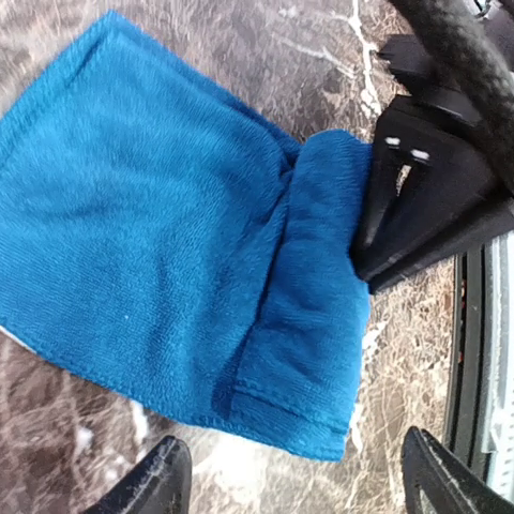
(1) Is the blue cloth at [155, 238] higher or lower than the gripper's aim point in the wrist camera, and by what distance in meters?
Solution: Up: 0.04 metres.
(2) How far ahead of the fingertips, in the direction they point, is the blue cloth in meters?
Solution: ~0.07 metres.
(3) I need to center on the blue cloth. Shift left or right?
Solution: Left.
